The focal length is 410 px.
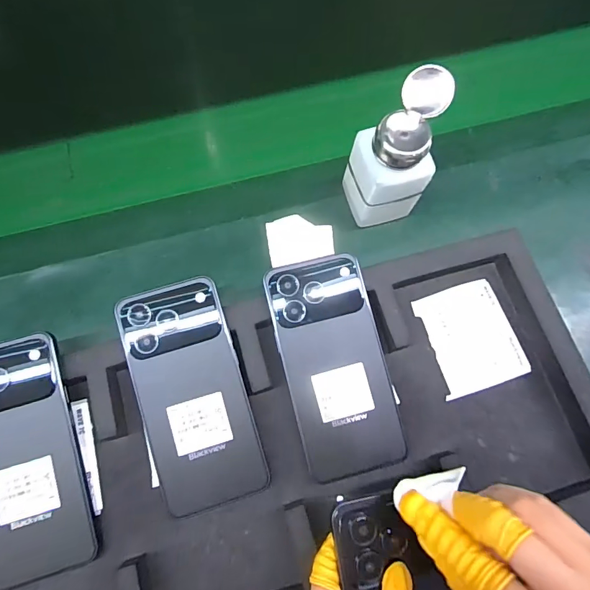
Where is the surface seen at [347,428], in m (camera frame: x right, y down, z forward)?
(0.039, 0.099, 0.301)

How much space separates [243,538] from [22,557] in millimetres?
147

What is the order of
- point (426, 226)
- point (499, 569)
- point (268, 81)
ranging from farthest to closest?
point (268, 81) > point (426, 226) > point (499, 569)

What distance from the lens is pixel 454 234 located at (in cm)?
36.5

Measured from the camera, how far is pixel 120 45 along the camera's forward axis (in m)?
0.555

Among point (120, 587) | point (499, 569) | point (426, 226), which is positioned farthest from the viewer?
point (426, 226)

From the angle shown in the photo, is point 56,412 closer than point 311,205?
Yes

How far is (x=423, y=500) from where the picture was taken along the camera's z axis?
0.728ft

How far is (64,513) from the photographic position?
27.9 cm

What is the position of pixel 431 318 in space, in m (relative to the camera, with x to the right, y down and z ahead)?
(0.114, 0.020, 0.339)

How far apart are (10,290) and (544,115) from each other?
534 mm

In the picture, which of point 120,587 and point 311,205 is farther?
point 311,205

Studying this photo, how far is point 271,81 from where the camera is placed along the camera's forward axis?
59.0cm

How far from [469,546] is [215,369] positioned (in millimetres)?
188

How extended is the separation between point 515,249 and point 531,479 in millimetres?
179

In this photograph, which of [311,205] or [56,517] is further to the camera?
[311,205]

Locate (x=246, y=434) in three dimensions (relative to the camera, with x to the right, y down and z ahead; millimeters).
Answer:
(-35, 102, 297)

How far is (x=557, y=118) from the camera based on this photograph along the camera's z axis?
412mm

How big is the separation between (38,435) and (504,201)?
434mm

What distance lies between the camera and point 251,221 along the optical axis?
14.85 inches

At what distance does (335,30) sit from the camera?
1.930 feet

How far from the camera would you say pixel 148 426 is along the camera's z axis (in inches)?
11.44

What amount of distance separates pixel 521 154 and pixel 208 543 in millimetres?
438
